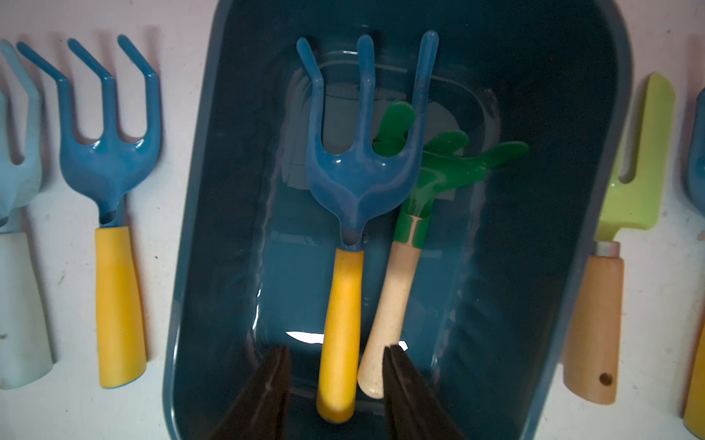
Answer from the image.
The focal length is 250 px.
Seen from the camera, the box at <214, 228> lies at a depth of 12.8 centimeters.
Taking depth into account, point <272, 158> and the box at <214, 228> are 5.7 centimeters apart.
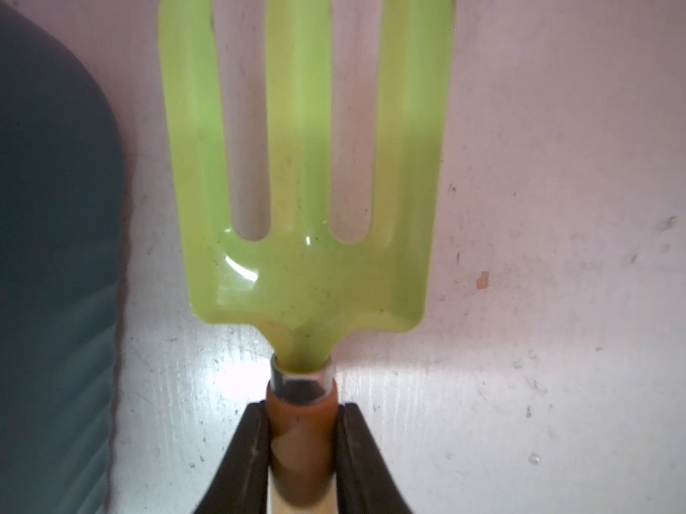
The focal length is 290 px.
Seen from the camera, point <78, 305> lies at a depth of 7.8 centimeters.
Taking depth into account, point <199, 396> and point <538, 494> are 15.1 centimeters apart.
